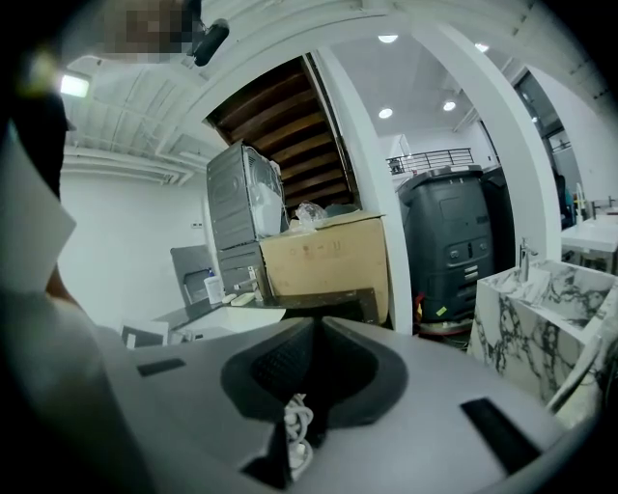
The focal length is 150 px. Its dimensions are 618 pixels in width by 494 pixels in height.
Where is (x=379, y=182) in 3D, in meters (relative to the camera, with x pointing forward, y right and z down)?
(0.658, 0.329, -0.313)

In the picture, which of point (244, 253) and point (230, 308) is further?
point (244, 253)

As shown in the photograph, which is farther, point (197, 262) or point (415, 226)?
point (197, 262)

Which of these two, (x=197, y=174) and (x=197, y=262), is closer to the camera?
(x=197, y=262)

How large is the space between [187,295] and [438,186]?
3076mm

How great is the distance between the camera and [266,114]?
1.300m

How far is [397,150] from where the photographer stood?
13.615 ft

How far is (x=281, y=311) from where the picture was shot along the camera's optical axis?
522 millimetres

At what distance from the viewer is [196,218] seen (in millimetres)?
2240

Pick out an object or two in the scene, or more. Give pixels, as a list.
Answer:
- thin whitish cord (294,435)

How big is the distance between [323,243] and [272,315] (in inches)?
12.97

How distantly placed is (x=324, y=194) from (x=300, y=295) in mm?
2001

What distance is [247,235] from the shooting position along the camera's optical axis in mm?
1004

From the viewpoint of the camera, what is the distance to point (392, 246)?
0.664m

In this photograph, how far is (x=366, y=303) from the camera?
0.421 meters

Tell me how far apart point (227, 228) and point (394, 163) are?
231.32 inches

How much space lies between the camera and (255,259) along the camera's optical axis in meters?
1.005

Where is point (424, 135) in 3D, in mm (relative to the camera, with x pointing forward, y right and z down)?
(3473, 3706, -3699)
